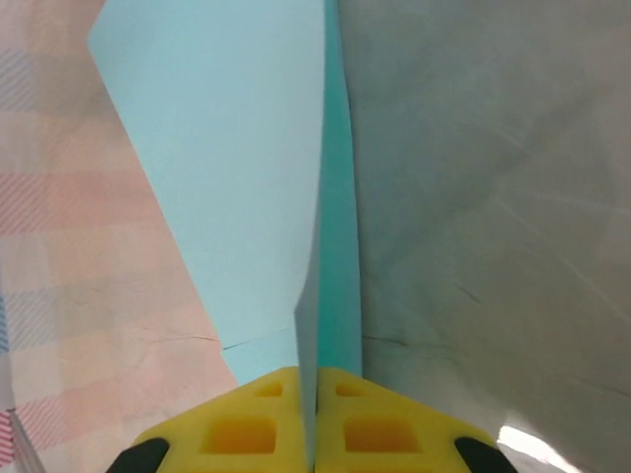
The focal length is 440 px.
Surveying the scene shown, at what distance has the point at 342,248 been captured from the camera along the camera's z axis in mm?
115

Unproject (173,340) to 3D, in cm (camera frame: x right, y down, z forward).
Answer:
(-6.7, 4.9, 20.6)

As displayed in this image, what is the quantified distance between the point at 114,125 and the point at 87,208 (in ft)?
0.24

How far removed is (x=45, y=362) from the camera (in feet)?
1.39

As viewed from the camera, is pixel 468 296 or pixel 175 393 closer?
pixel 468 296

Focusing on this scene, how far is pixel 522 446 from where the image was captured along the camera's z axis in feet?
0.30

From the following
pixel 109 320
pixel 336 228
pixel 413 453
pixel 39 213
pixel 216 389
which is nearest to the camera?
pixel 413 453

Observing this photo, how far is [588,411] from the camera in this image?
82 millimetres

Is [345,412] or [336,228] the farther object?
[336,228]

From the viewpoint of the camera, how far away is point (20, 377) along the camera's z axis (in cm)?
54.5

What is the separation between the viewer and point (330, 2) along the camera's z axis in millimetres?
109

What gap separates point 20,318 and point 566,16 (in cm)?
58.8

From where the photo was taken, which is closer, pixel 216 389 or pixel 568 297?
pixel 568 297

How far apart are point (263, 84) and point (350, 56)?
0.03m

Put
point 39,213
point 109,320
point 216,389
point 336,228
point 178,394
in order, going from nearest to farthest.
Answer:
point 336,228, point 216,389, point 178,394, point 109,320, point 39,213

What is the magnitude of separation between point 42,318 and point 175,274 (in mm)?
298

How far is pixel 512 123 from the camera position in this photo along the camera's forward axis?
85mm

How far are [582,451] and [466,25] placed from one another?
8.6 centimetres

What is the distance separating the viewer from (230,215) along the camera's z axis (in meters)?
0.15

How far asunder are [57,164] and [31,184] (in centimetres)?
9.6

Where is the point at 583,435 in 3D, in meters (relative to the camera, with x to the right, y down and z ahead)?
(0.050, 0.037, 0.083)

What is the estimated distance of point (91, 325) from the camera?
297 mm

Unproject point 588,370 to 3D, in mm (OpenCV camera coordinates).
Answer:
(50, 25, 81)
